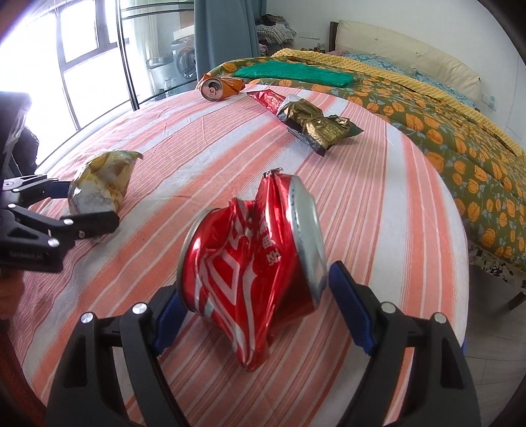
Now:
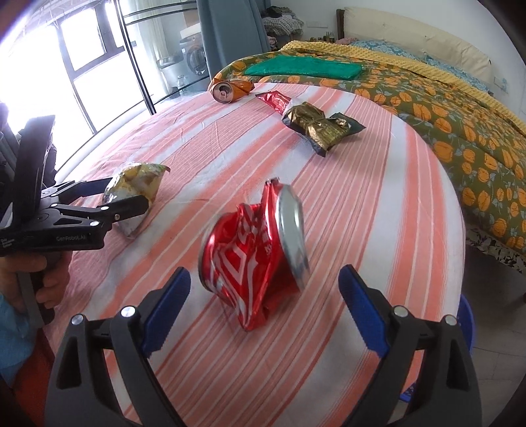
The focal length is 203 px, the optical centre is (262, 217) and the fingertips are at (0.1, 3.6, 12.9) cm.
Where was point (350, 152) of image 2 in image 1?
[349, 155]
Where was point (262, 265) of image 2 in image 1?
[263, 278]
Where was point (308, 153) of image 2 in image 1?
[304, 153]
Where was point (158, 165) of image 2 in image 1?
[129, 152]
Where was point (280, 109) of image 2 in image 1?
[273, 107]
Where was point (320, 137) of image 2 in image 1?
[319, 135]
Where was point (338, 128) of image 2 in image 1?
[339, 127]
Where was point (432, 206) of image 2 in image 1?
[435, 214]
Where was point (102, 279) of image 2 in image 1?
[64, 284]
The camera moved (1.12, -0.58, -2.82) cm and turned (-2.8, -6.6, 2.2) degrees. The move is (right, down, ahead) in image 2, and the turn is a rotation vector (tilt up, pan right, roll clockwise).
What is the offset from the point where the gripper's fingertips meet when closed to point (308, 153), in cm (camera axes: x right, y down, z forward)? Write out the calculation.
In image 1: (304, 153)
Lens distortion: small
With the camera's turn undone = (304, 153) rotated by (2.8, 6.6, -2.2) degrees = (327, 138)
Shift in x = 327 - 308 = 19 px
Pixels from centre = 327 - 262 = 65 px
Depth = (focal length * move right - pixels from centre * move ahead) / shift = (203 * 1.12 - 65 * (-2.82)) / 19 = (227.36 - (-183.3)) / 19 = 410.66 / 19 = 21.6 cm
Right of the camera ≈ 5.2 cm
Down from the camera ≈ -7.2 cm
Offset = (right, down, depth) - fingertips = (5.2, -7.2, 21.6) - (0.1, 3.6, 12.9) = (5.1, -10.8, 8.7) cm
Between the fingers? no
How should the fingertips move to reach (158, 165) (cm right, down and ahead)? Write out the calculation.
In image 1: (129, 152)
Lens distortion: too large to triangulate
Depth by eye ≈ 18.3 cm
Right of the camera ≈ -10.7 cm
Down from the camera ≈ -5.3 cm
Offset = (right, down, depth) - fingertips = (-10.7, -5.3, 18.3) - (0.1, 3.6, 12.9) = (-10.8, -8.9, 5.4) cm
Between the fingers? no
